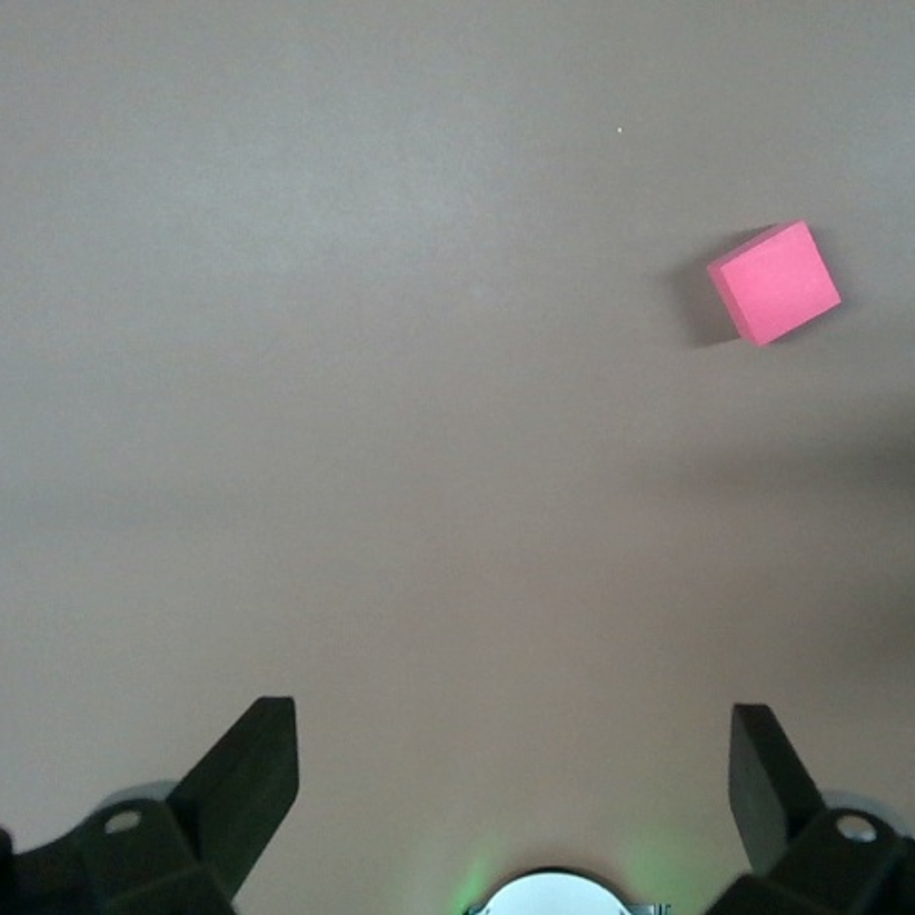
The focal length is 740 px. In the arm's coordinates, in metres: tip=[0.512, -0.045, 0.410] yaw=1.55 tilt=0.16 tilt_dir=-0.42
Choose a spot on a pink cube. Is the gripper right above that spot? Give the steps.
Pink cube: pixel (774, 284)
Going straight down, the gripper lands at: (580, 420)
Gap right in the picture ≈ 0.129 m
Gap up in the picture ≈ 0.098 m
Picture right, in the arm's axes = (cos(yaw), sin(yaw)) = (cos(1.55), sin(1.55)) = (0.021, 1.000)
Picture up, in the arm's axes = (-sin(yaw), cos(yaw)) = (-1.000, 0.021)
Move = gap right × picture right + gap up × picture up = 0.129 × (0.021, 1.000) + 0.098 × (-1.000, 0.021) = (-0.095, 0.131) m
Goal = tip + move = (0.512, -0.045) + (-0.095, 0.131) = (0.417, 0.086) m
Length of the move = √((-0.095)² + 0.131²) = 0.162 m
Lined up (within 0.02 m)? 0.162 ≥ 0.02, so no
